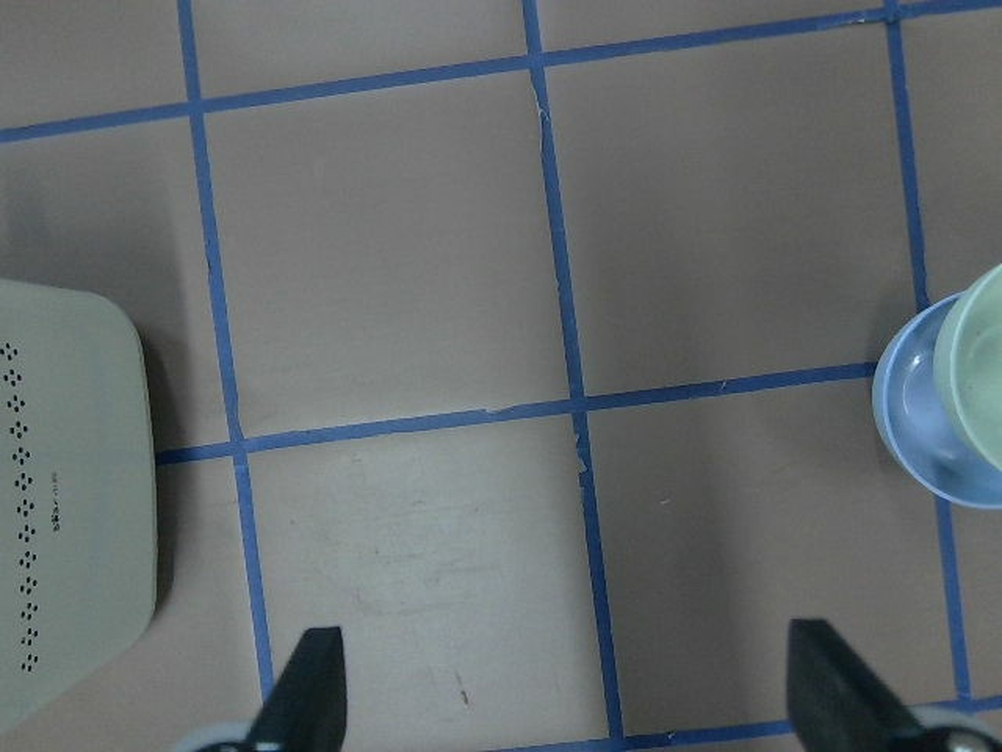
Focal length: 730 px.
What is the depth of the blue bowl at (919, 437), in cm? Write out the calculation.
Actual span ≈ 11.0 cm
Edges: (908, 323), (951, 499)
Span in the image = √((951 - 908)² + (499 - 323)²) = 181 px
Distance = focal length × actual span / span in the image = 730 × 11.0 / 181 = 44.4 cm
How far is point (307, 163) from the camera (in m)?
0.50
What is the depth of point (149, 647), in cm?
51.3
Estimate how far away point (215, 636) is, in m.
0.51
